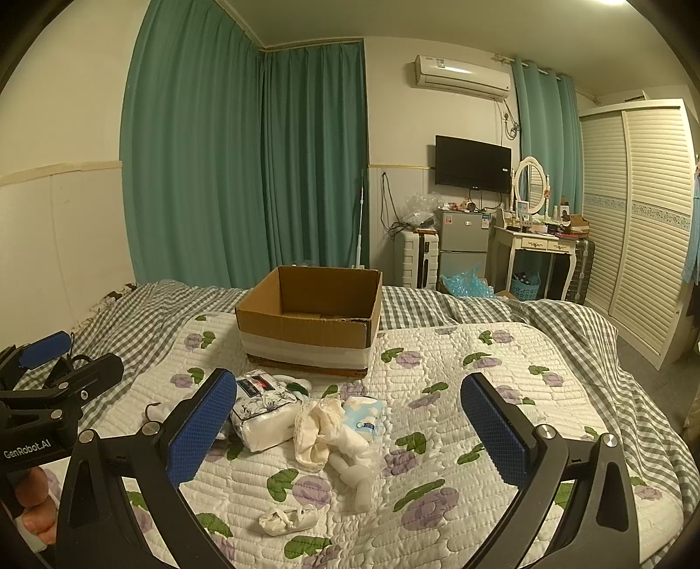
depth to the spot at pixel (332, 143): 2.08 m
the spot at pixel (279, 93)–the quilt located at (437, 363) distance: 2.53 m
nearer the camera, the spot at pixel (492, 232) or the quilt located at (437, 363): the quilt located at (437, 363)
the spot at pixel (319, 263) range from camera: 2.47 m
